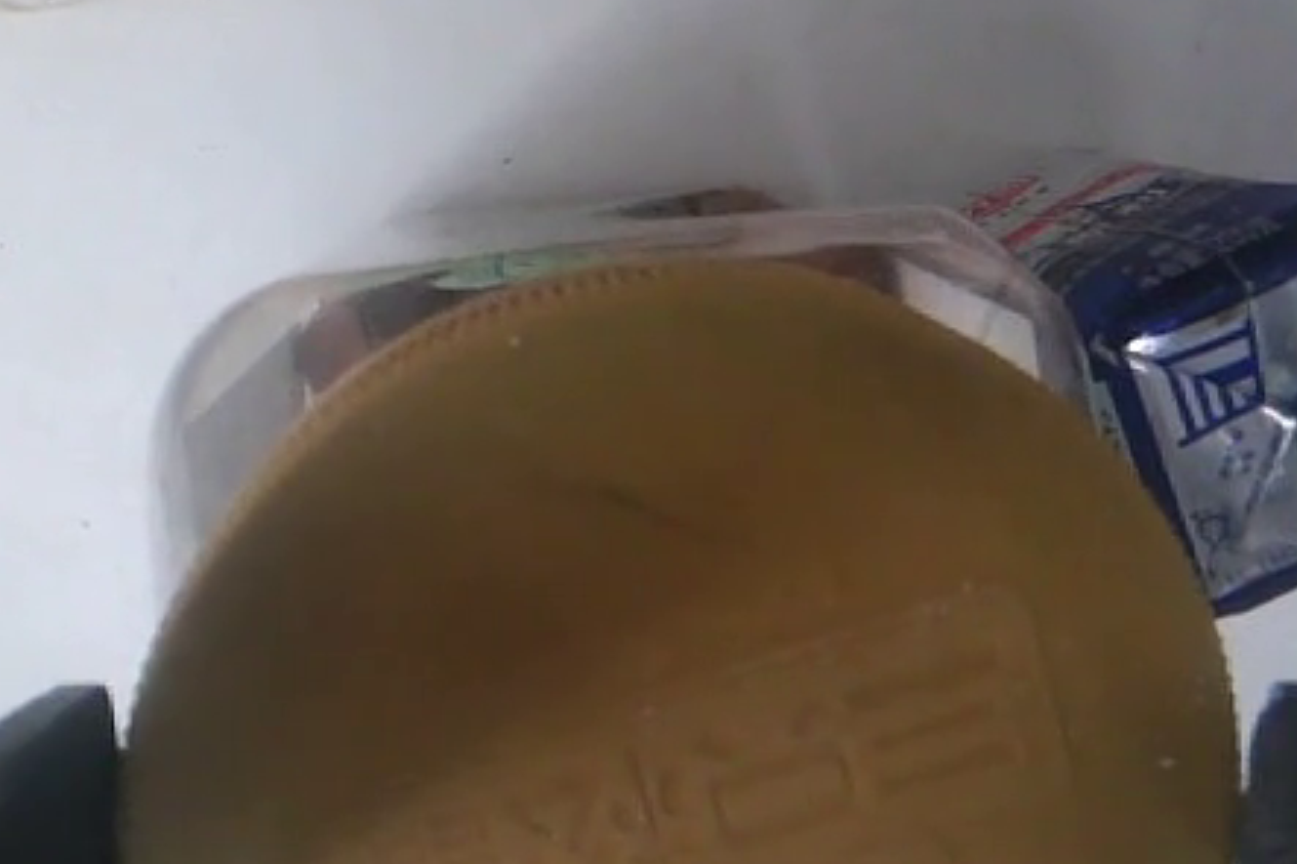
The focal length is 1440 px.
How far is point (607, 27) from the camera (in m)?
0.261
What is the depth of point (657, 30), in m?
0.262
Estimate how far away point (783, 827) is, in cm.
10.8
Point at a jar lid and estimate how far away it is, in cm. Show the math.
Pixel: (683, 745)
Opposite edges: (136, 716), (1231, 716)
Apparent size = 1231 - 136 = 1095 px
Physical size ≈ 8.1 cm
Depth = focal length × physical size / apparent size = 1440 × 8.1 / 1095 = 10.7 cm
